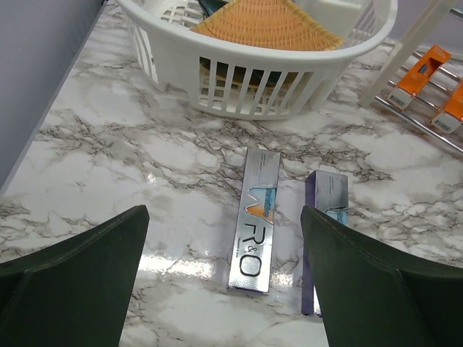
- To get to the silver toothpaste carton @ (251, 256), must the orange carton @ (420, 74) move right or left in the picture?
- left
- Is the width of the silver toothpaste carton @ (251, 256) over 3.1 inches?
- no
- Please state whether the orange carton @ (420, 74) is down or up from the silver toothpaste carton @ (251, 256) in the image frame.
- up
